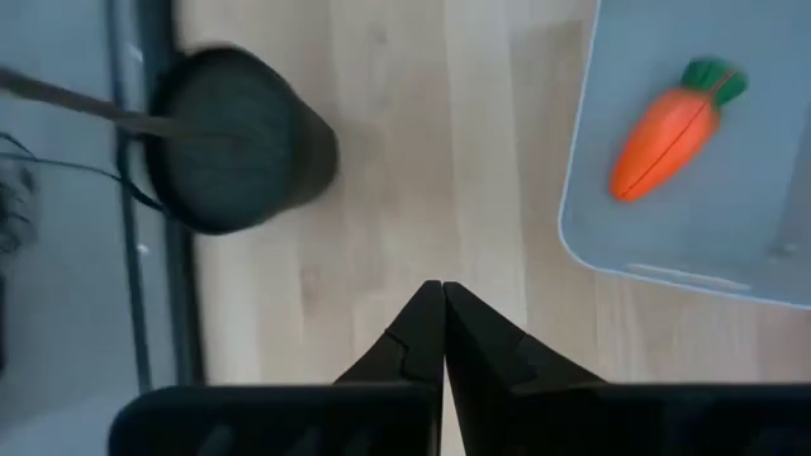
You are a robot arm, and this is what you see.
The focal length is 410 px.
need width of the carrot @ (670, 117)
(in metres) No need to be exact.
About 0.04 metres
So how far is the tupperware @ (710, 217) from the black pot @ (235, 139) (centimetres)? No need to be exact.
About 31 centimetres
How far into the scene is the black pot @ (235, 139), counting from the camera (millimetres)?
About 266 millimetres
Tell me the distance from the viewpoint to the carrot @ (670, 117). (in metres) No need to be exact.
About 0.24 metres
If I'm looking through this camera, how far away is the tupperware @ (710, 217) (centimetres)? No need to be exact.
About 26 centimetres
